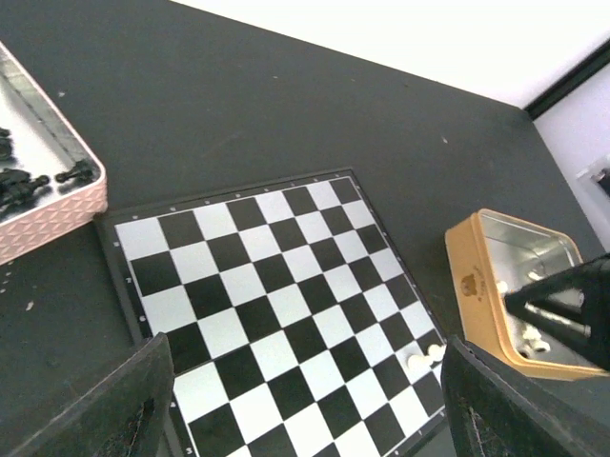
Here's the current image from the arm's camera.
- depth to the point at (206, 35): 0.476 metres
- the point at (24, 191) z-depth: 0.279 metres
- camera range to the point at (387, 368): 0.339 metres
